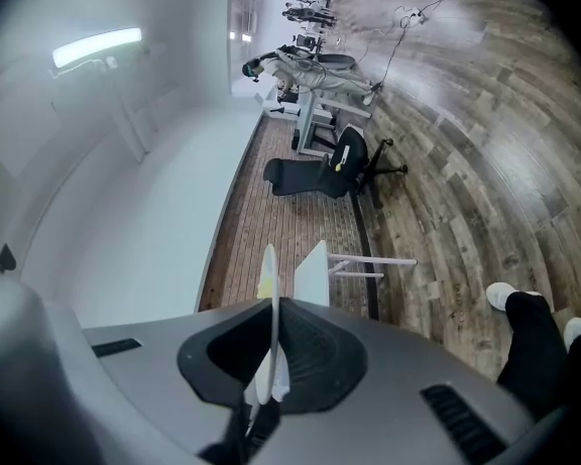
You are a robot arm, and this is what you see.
What distance separates point <364, 274> from the camera (centimetres)? No need to be exact. Leave out the unit.
116
what depth is point <385, 143> at
Report lengths in centimetres. No need to be exact. Leave out the unit.
121
Quick one: depth of the white plate at <274, 317> (centimetres)? No need to be exact. Leave out the unit.
10
is point <337, 289> nearer to camera compared to point <228, 117>
Reply YES or NO.
YES
